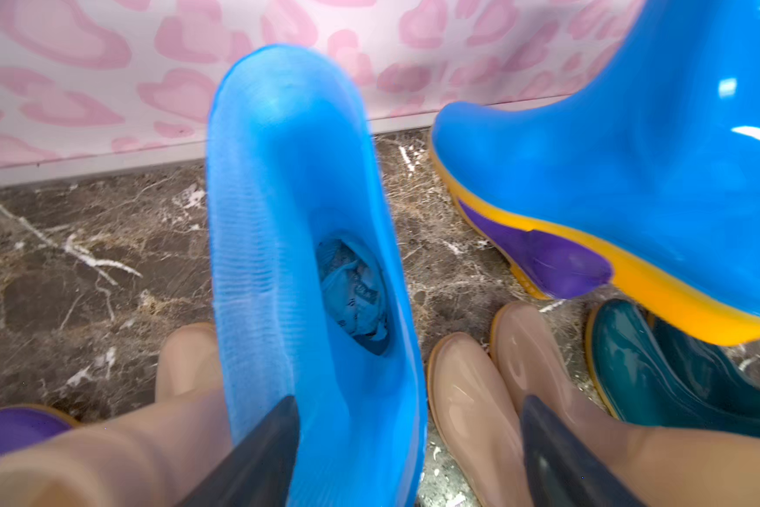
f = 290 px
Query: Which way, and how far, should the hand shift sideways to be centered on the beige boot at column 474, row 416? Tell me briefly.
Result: Roughly 69 millimetres to the right.
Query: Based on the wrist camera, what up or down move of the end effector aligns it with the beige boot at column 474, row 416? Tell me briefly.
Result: It's 197 millimetres down.
